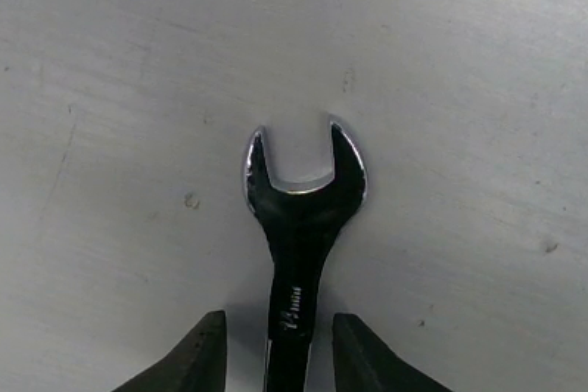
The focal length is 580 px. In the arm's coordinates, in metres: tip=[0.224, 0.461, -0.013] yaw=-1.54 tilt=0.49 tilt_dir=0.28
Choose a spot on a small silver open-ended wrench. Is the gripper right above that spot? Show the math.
Small silver open-ended wrench: at (292, 266)
Going straight down, the gripper lands at: (280, 329)
Offset right in the picture ≈ 0.004 m
Offset up in the picture ≈ 0.019 m
Picture right, in the arm's axes = (cos(yaw), sin(yaw)) = (cos(-1.54), sin(-1.54)) = (0.031, -1.000)
Picture up, in the arm's axes = (-sin(yaw), cos(yaw)) = (1.000, 0.031)
Move = offset right · picture right + offset up · picture up = 0.004 · (0.031, -1.000) + 0.019 · (1.000, 0.031) = (0.019, -0.003) m
Goal = tip + move = (0.224, 0.461) + (0.019, -0.003) = (0.243, 0.458) m
Distance to move = √(0.019² + (-0.003)²) = 0.019 m
Lined up (within 0.02 m)? 0.019 < 0.02, so yes
